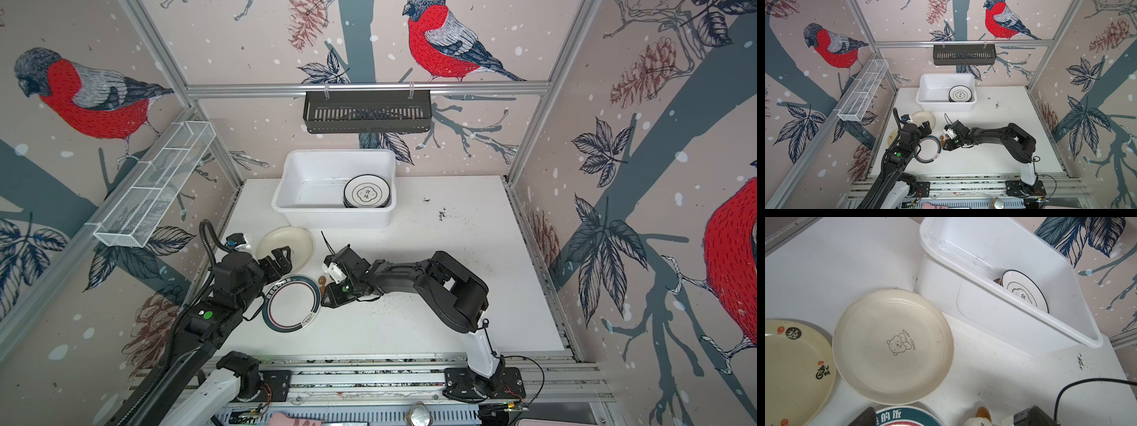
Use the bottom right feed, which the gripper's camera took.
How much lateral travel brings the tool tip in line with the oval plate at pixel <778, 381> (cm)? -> Left 21.9 centimetres
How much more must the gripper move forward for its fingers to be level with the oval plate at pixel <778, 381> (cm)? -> 8.8 centimetres
